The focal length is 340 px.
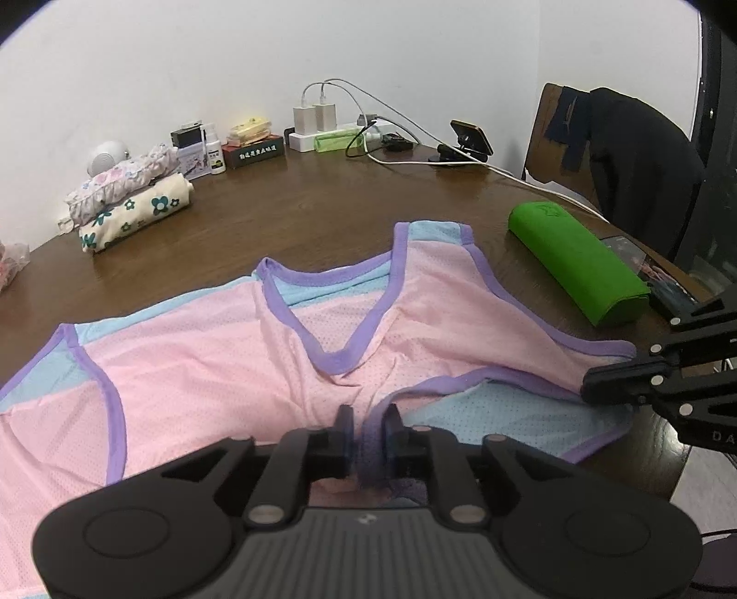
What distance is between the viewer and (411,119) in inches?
28.76

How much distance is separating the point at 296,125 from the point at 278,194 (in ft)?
0.87

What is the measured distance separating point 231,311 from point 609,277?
0.930 ft

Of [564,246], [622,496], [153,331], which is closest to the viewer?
[622,496]

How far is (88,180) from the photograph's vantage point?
0.29 metres

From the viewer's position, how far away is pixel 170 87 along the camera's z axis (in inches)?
16.61

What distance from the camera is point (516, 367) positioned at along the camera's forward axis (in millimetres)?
188

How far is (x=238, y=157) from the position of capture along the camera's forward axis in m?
0.51

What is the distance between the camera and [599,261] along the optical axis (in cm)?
23.1

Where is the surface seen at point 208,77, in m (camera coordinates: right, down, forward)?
(-0.290, -0.477, 0.450)

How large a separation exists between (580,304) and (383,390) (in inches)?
6.86

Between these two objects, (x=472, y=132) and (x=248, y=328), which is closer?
(x=248, y=328)

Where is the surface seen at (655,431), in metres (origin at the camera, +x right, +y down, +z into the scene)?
(0.179, 0.058, 0.155)

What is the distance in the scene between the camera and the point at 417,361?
7.80 inches

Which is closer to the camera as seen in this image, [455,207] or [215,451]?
[215,451]

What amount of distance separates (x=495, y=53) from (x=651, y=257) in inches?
33.36

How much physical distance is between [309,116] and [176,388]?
0.55 meters

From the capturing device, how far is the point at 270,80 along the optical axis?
0.52 metres

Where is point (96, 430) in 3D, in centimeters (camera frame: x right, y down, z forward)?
(-16.8, 5.7, 16.2)

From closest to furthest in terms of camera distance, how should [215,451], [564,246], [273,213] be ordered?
[215,451], [564,246], [273,213]

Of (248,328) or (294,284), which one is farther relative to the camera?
(294,284)

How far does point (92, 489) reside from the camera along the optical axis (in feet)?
0.44

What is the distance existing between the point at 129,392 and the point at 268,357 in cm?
9.8
